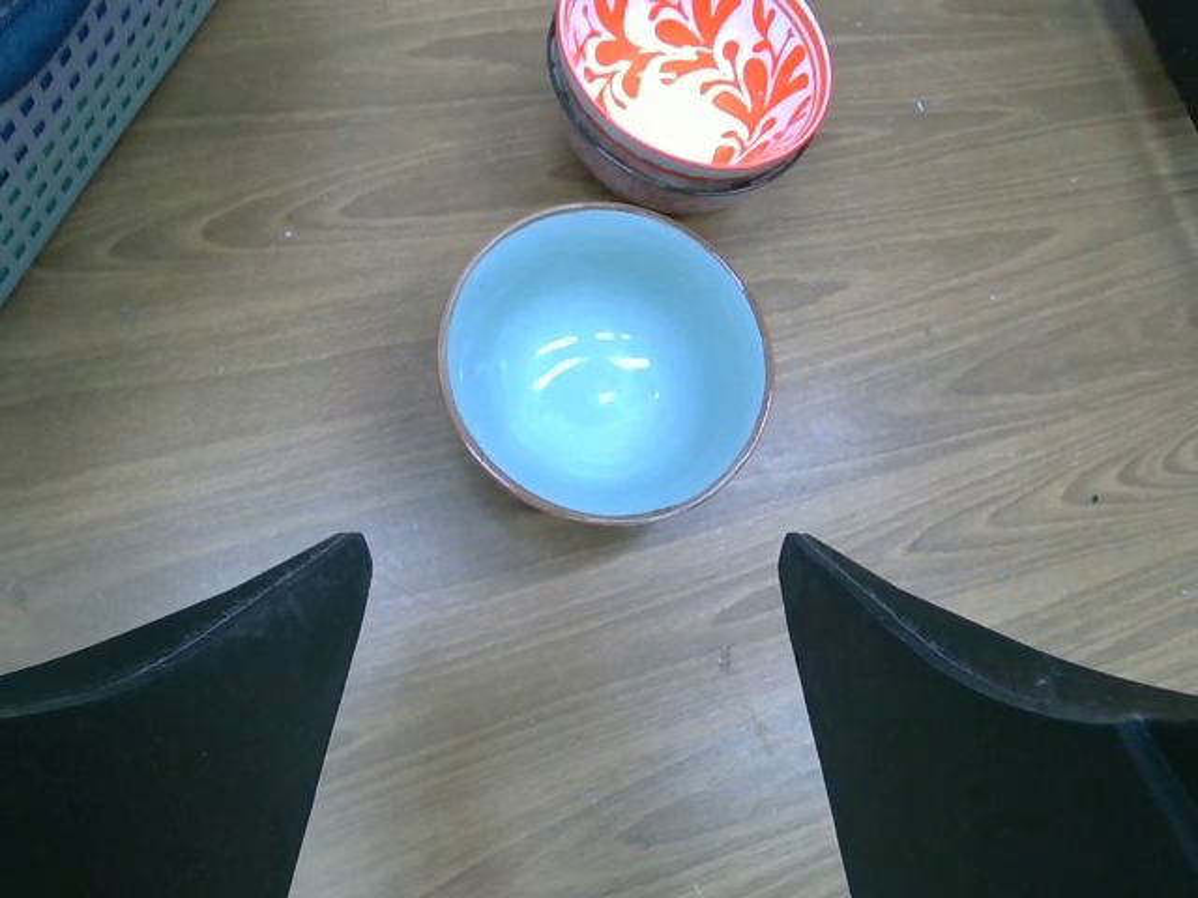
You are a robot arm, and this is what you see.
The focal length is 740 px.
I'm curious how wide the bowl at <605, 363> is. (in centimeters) It measures about 11.8 cm.
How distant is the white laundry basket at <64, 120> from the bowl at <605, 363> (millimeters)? Estimated: 208 mm.
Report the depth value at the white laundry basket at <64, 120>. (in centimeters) Approximately 25.1 cm.
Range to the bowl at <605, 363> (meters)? It's roughly 0.297 m from the lens.
